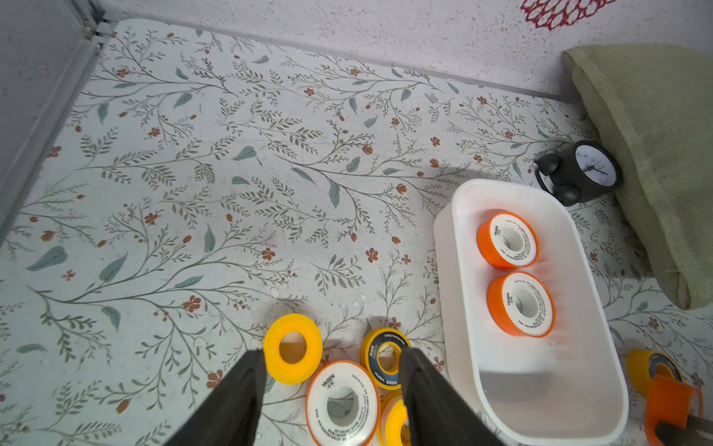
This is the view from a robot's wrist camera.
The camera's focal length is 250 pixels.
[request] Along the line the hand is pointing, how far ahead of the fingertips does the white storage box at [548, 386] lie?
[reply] 11.1 cm
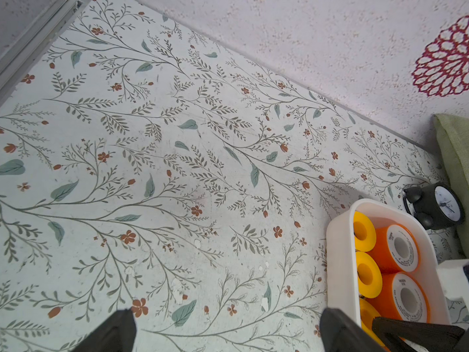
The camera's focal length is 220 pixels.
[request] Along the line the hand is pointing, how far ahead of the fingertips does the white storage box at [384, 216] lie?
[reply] 24.5 cm
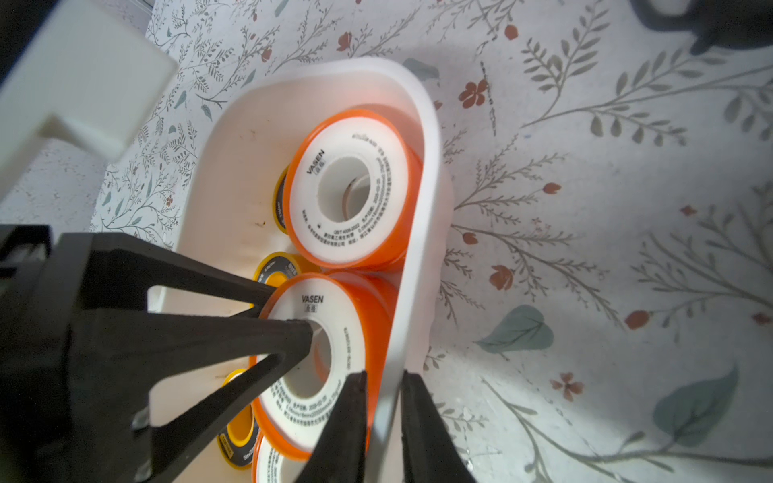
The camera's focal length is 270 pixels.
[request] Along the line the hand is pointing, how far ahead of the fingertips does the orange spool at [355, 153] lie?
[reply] 7.0 cm
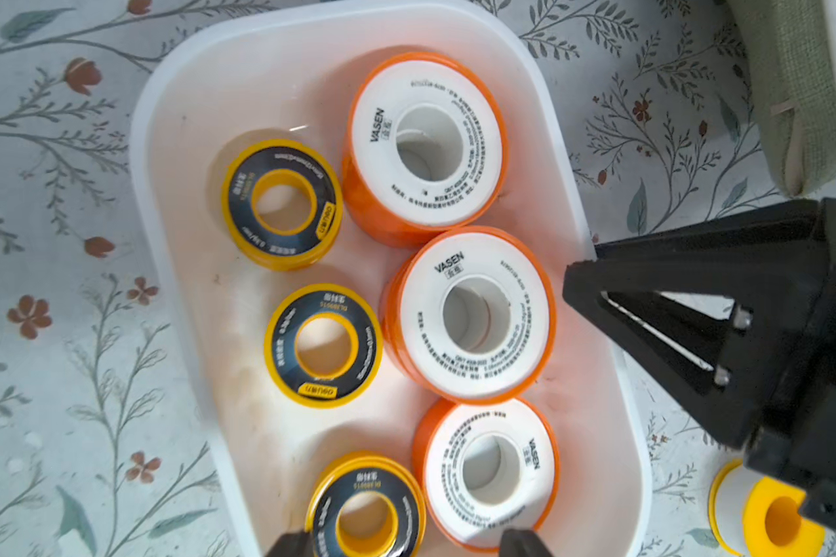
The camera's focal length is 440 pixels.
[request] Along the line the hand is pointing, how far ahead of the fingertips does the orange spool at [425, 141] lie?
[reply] 15.1 cm
